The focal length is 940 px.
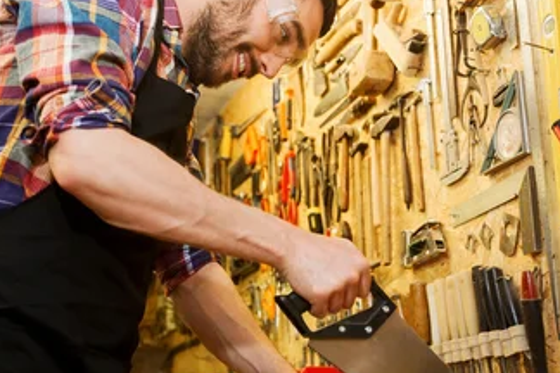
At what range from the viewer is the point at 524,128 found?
9.10 ft

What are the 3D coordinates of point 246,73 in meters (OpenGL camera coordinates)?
(-0.08, 0.26, -2.14)

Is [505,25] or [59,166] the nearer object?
[59,166]

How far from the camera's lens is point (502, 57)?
2964 millimetres

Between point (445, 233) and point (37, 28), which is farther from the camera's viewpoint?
point (445, 233)

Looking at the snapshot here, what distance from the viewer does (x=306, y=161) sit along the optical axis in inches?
173

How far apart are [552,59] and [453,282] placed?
779 millimetres

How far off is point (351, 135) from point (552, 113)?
4.44ft

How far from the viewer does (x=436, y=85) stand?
3.32m

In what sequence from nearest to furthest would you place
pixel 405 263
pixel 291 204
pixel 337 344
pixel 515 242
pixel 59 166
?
pixel 59 166 → pixel 337 344 → pixel 515 242 → pixel 405 263 → pixel 291 204

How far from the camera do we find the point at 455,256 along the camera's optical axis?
319 cm

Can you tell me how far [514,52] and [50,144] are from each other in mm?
1806

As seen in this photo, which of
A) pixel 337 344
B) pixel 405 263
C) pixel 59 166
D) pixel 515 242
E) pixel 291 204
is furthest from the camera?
pixel 291 204

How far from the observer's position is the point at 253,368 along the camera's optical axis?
2.21m

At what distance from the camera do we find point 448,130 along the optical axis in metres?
3.19

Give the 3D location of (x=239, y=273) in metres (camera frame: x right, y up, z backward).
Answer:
(-0.23, -0.49, -5.22)

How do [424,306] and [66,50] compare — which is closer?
[66,50]

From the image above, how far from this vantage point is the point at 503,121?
2886 millimetres

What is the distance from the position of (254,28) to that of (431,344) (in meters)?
1.49

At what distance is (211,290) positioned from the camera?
86.4 inches

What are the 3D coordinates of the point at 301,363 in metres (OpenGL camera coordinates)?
(0.10, -0.81, -4.30)

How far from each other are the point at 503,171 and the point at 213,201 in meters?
1.59

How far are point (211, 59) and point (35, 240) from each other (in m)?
0.66
